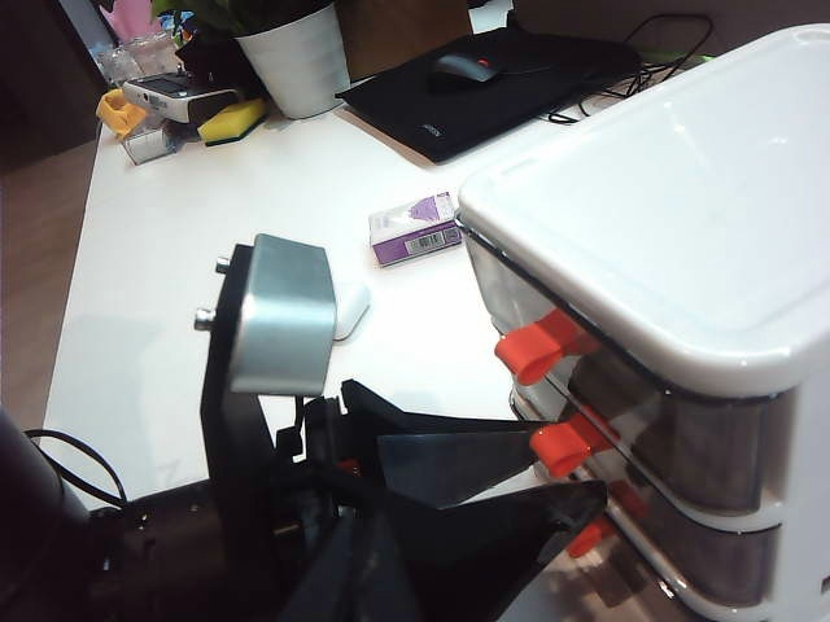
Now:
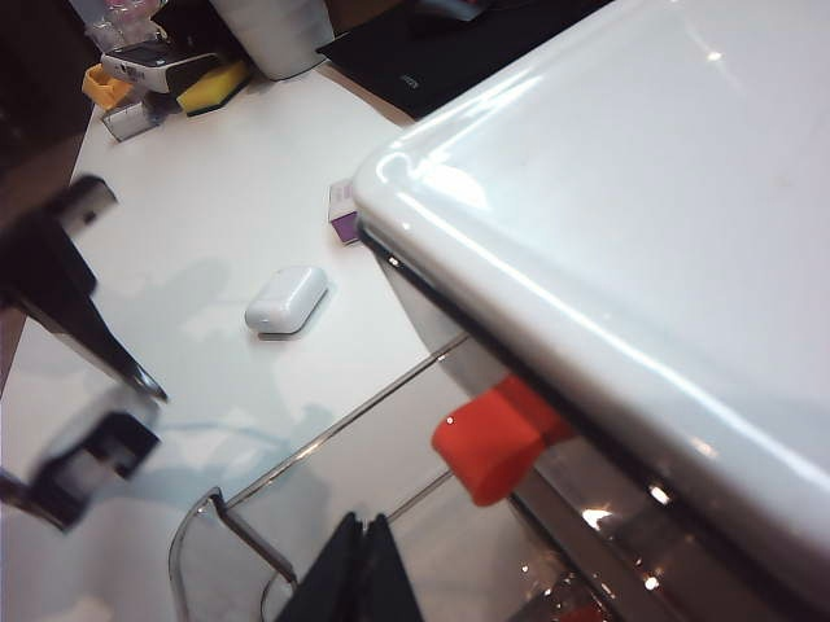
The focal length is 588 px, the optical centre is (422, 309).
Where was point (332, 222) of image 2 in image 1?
[373, 246]
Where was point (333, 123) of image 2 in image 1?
[357, 162]
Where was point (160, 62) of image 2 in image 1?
[182, 94]
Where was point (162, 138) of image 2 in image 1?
[182, 163]
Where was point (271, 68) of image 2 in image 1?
[291, 107]
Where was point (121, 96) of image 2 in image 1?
[135, 122]
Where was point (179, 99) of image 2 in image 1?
[200, 129]
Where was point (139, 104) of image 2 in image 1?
[158, 131]
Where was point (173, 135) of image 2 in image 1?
[192, 162]
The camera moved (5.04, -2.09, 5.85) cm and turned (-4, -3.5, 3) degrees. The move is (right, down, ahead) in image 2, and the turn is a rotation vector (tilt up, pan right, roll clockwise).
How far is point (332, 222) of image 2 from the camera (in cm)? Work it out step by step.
Same point in image 1: (373, 246)
Lens distortion: small
Without the rotation = (373, 246) rotated by (4, 3.5, -3) degrees = (404, 206)
Parallax in x = 404 - 332 = 72 px
Pixels from centre = 404 - 422 = -18 px
Depth = (focal length * move right - pixels from centre * move ahead) / parallax = (588 * 5.04 - (-18) * 5.85) / 72 = (2963.52 - (-105.3)) / 72 = 3068.82 / 72 = 42.6 cm
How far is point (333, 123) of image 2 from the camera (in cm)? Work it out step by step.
Same point in image 1: (357, 162)
Lens distortion: small
Without the rotation = (357, 162) rotated by (4, 3.5, -3) degrees = (383, 121)
Parallax in x = 383 - 333 = 50 px
Pixels from centre = 383 - 422 = -39 px
Depth = (focal length * move right - pixels from centre * move ahead) / parallax = (588 * 5.04 - (-39) * 5.85) / 50 = (2963.52 - (-228.15)) / 50 = 3191.67 / 50 = 63.8 cm
